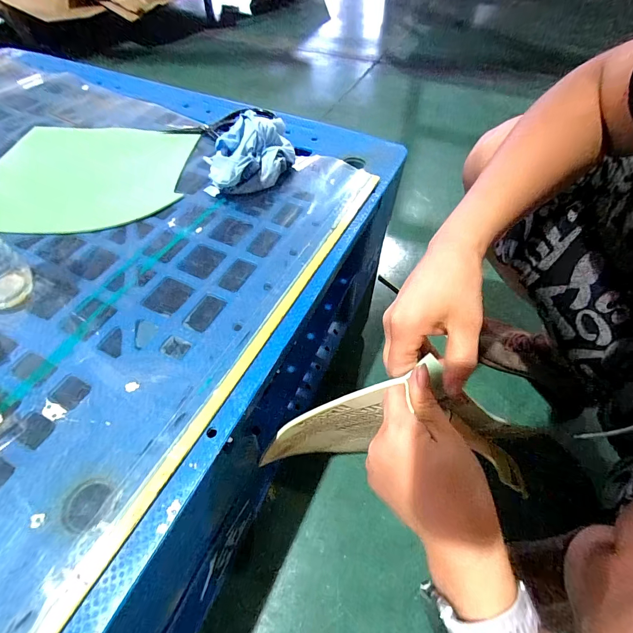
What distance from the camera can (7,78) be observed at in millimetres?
647

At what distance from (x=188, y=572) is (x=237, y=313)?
33.0cm

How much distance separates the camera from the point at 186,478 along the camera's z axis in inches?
10.29

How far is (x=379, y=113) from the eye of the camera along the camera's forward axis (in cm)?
124.5

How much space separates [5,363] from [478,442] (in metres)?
0.44

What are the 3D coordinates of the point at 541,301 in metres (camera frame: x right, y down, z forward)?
(0.280, -0.019, 0.417)

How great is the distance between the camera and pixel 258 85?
126.7 cm

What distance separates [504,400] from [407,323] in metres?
0.46

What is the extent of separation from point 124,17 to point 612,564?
2.15 meters

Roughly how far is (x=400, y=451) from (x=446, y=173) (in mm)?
1017

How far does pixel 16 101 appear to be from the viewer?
1.992 feet

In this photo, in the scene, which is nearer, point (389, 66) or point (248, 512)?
point (248, 512)

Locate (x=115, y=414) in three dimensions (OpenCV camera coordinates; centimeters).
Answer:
(-17.3, 8.4, 28.8)

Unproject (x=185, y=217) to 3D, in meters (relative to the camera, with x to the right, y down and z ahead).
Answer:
(-0.169, -0.128, 0.432)

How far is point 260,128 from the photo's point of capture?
0.43 metres

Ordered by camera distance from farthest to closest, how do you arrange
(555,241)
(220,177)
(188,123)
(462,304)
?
(188,123), (220,177), (555,241), (462,304)

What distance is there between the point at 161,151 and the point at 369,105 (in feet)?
3.29

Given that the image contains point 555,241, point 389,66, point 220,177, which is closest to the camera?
point 555,241

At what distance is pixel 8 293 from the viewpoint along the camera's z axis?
1.146 feet

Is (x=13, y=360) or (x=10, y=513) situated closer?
(x=10, y=513)

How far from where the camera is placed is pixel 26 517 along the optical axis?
246 millimetres

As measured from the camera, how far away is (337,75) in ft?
4.38

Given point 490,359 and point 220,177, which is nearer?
point 220,177
